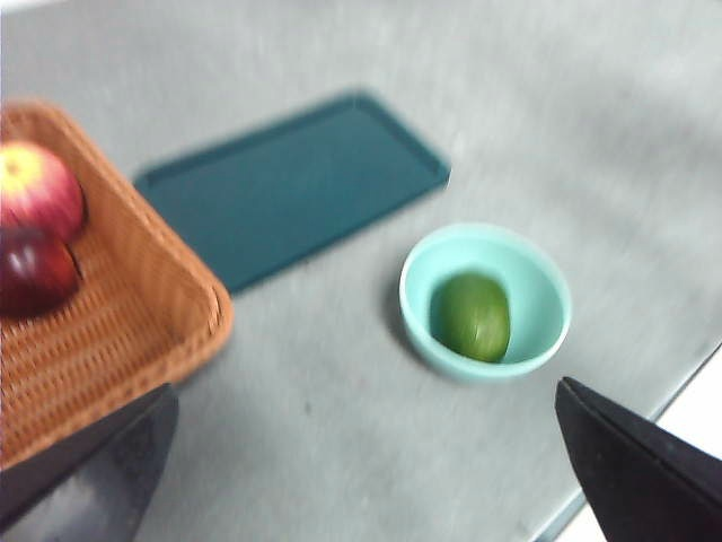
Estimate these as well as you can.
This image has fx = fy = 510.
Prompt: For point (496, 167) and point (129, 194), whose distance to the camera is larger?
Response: Point (496, 167).

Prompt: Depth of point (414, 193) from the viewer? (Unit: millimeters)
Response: 484 millimetres.

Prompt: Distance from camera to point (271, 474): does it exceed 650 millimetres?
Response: No.

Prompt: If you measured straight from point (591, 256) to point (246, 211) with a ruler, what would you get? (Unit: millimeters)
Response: 310 millimetres.

